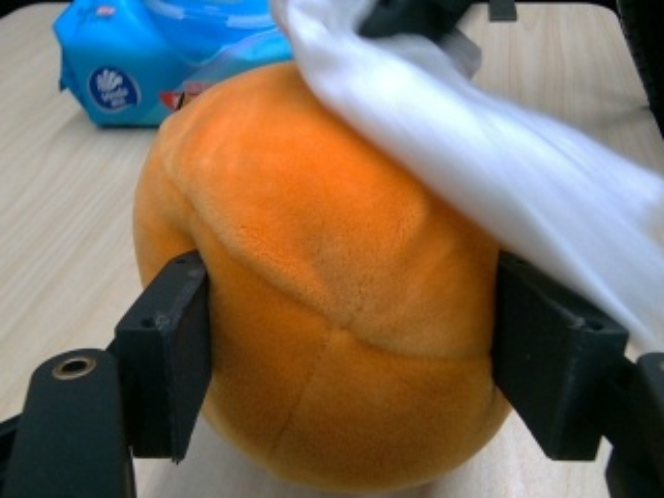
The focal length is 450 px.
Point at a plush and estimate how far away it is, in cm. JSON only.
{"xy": [353, 399], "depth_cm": 7.8}
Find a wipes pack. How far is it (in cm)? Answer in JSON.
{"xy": [150, 48], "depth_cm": 25.5}
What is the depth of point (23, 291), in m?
0.21
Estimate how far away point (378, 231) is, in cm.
7.5
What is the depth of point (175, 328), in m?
0.07
